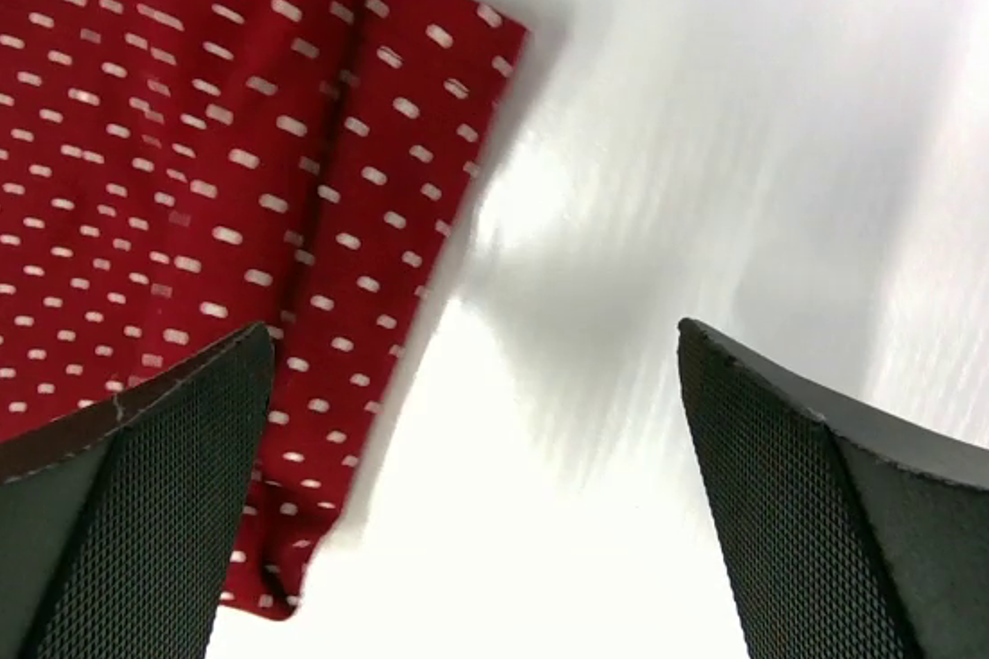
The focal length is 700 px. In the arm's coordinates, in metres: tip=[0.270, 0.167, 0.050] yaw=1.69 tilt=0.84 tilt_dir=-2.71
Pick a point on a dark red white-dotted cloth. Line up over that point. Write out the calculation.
Dark red white-dotted cloth: pixel (200, 121)
Spot straight below the gripper: (522, 311)
Gap right in the image ~ -0.072 m
Gap up in the image ~ 0.049 m
Image right, in the arm's axes = (cos(yaw), sin(yaw)) = (cos(1.69), sin(1.69)) = (-0.119, 0.993)
Image up, in the arm's axes = (-sin(yaw), cos(yaw)) = (-0.993, -0.119)
Move = gap right * image right + gap up * image up = -0.072 * (-0.119, 0.993) + 0.049 * (-0.993, -0.119) = (-0.040, -0.077) m
Target = tip + move = (0.270, 0.167) + (-0.040, -0.077) = (0.230, 0.090) m
Distance to move = sqrt((-0.040)**2 + (-0.077)**2) = 0.087 m
Lined up already (within 0.02 m)? 0.087 >= 0.02, so no
